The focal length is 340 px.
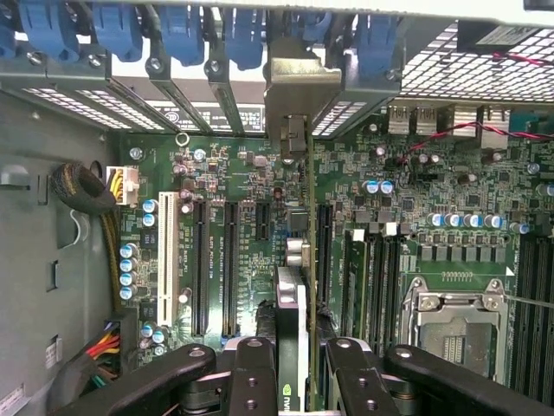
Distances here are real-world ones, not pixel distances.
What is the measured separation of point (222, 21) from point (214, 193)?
13.1 cm

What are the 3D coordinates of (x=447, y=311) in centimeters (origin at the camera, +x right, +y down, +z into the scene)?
(11.8, 6.8, 23.2)

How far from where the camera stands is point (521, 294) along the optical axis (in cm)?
23.8

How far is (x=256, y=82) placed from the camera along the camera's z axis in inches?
4.86

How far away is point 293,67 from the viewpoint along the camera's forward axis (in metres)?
0.12

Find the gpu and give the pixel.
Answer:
(290, 334)

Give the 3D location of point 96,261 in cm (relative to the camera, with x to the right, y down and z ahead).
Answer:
(-11.2, 3.1, 21.1)

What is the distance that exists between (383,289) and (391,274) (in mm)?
12

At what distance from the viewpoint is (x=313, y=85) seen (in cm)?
12.0

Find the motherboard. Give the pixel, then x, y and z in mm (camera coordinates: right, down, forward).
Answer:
(260, 173), at (-11, -26, 228)

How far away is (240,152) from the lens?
227 millimetres

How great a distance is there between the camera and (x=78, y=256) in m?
0.19

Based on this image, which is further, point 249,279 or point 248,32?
point 249,279

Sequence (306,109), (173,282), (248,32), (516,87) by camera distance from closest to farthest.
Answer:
(248,32), (306,109), (516,87), (173,282)

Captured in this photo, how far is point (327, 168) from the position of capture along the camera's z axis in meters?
0.23

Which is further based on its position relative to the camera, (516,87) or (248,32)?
(516,87)

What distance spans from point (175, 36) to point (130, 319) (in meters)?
0.18

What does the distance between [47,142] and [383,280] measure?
0.694ft

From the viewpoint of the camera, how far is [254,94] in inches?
5.51
